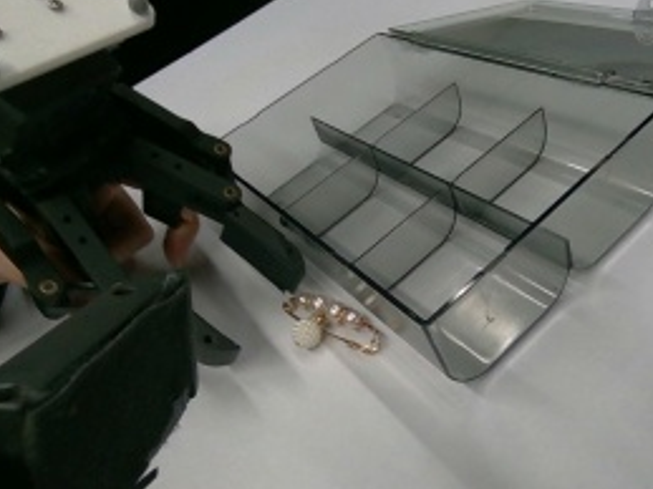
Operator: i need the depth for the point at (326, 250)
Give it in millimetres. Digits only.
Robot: 200
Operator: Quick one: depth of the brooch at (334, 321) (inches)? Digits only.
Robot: 8.9
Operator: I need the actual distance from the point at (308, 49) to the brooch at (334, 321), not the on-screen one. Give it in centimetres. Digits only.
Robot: 30.9
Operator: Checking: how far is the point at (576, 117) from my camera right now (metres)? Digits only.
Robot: 0.225
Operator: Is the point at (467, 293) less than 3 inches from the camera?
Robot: no
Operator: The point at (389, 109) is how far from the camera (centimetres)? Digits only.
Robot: 33.9
